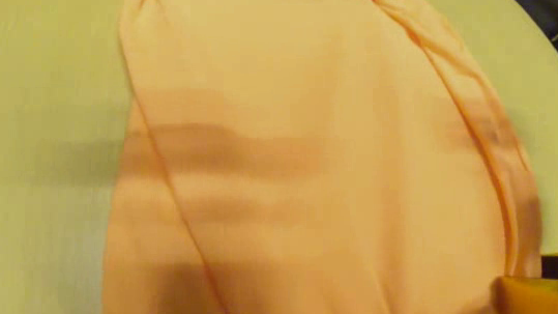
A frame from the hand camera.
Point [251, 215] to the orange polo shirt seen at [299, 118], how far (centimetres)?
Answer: Straight line: 7.2 cm.
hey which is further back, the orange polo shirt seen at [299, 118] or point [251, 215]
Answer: The orange polo shirt seen at [299, 118], by depth.
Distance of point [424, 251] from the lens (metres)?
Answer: Its depth is about 0.183 m.
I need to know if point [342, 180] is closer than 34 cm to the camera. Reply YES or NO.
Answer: YES
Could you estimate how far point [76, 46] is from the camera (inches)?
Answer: I'd say 7.4 in.
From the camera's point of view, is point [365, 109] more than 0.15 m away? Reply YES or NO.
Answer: YES
